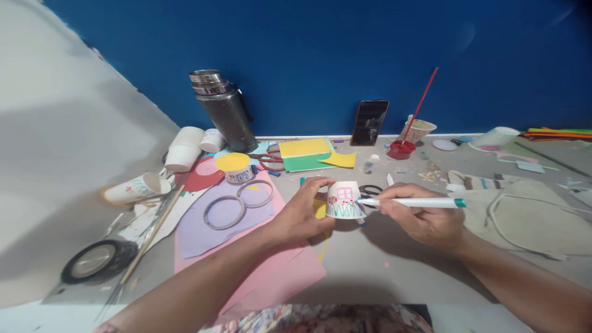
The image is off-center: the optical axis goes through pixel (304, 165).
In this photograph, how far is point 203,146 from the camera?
40.4cm

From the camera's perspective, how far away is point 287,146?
1.455 feet

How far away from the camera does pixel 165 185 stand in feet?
1.153

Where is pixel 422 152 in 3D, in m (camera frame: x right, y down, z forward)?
(0.359, -0.053, 0.444)

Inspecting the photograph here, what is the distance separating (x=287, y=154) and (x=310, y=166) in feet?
0.290

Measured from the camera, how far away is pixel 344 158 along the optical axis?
0.412 meters

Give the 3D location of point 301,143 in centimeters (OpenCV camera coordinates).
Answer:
(-1.0, -8.9, 45.3)

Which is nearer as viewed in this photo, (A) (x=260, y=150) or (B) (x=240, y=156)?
(B) (x=240, y=156)

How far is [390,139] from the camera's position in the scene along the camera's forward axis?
490 mm

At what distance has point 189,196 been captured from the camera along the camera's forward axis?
1.101 ft

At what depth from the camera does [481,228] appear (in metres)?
0.270

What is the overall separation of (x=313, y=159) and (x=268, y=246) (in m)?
0.276

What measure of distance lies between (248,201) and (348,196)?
215 millimetres

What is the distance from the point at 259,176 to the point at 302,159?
0.130m

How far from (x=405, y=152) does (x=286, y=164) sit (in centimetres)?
33.7

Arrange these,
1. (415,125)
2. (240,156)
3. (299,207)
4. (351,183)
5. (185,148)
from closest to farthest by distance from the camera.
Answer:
(299,207) → (351,183) → (240,156) → (185,148) → (415,125)

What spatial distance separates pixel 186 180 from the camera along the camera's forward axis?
36.7 cm

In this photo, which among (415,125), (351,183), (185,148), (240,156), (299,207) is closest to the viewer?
(299,207)

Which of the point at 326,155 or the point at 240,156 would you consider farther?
the point at 326,155

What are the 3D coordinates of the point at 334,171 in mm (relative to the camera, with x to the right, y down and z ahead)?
(81, 21, 390)

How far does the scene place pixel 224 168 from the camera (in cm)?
30.2

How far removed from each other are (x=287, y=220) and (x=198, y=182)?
0.286 m
